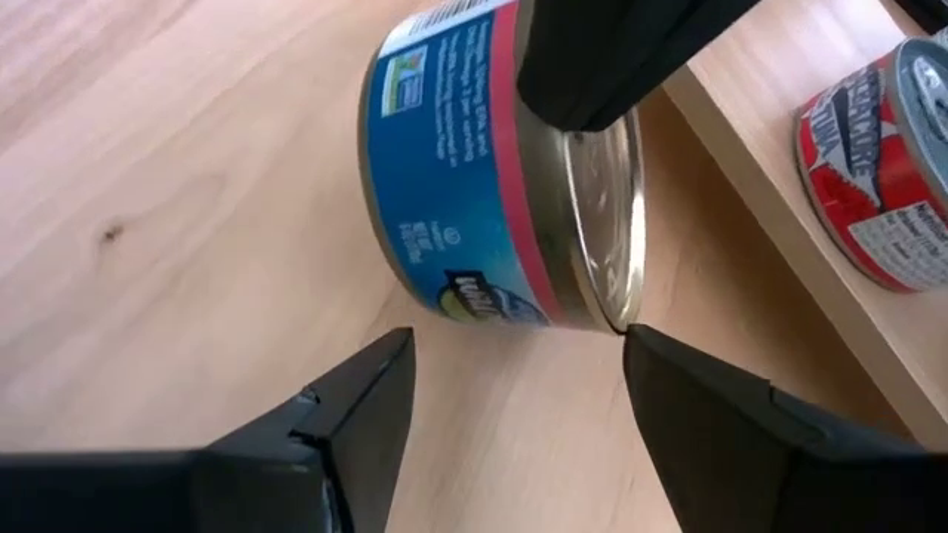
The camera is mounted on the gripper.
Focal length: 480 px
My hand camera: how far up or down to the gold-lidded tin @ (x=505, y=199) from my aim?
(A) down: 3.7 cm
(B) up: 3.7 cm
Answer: B
